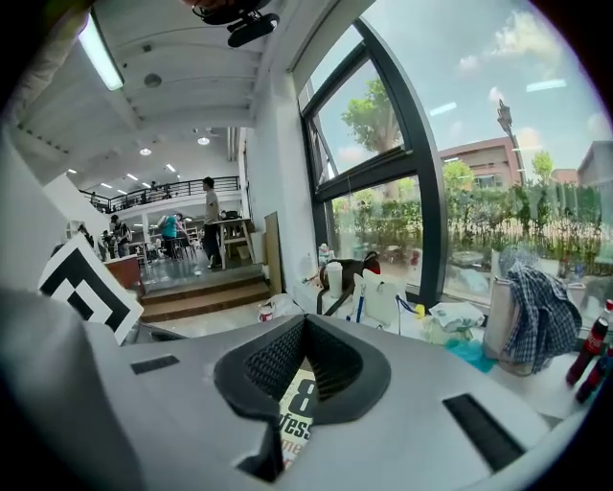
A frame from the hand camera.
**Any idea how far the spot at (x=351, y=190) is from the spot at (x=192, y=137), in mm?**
7240 mm

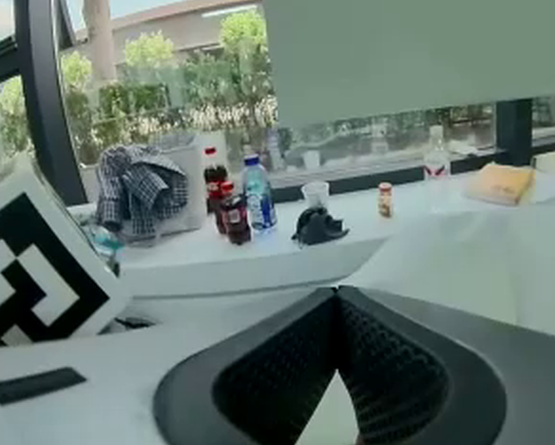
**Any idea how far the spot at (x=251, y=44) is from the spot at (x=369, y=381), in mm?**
932 mm

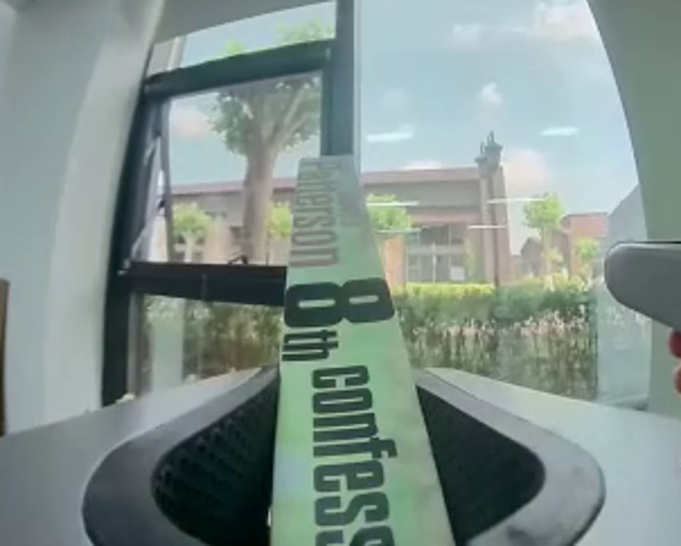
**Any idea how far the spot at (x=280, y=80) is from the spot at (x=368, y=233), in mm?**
1274 mm

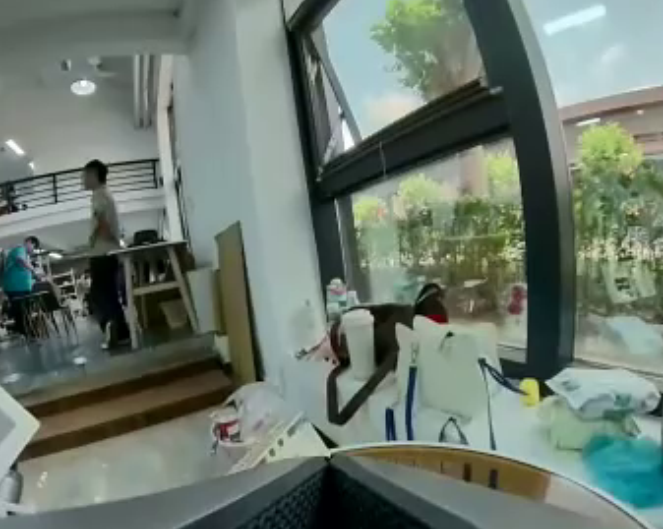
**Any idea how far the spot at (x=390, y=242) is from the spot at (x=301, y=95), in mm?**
789 mm

